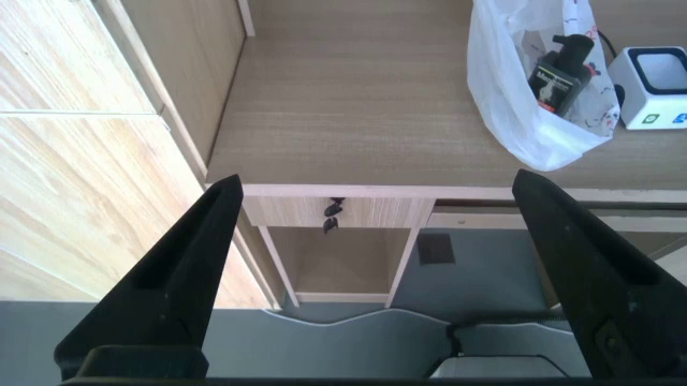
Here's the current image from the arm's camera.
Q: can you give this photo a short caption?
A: gripper facing a wooden desk with a few items on it
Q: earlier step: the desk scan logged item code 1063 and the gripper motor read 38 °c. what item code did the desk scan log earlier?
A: the desk scan logged item code 1063.
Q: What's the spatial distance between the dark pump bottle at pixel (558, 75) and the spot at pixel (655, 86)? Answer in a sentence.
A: The segment joining the dark pump bottle at pixel (558, 75) and the spot at pixel (655, 86) has a length of 17.0 centimeters.
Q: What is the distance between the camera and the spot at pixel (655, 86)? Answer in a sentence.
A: From where the picture was taken, the spot at pixel (655, 86) is about 48.9 centimeters away.
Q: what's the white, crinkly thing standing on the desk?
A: a plastic bag
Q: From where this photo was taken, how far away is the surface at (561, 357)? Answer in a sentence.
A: The camera sees the surface at (561, 357) at a depth of 100.6 centimeters.
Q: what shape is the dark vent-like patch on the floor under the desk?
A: it's roughly square.
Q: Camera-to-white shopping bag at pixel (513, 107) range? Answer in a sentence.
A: Relative to the camera, the white shopping bag at pixel (513, 107) sits at a depth of 42.8 centimeters.
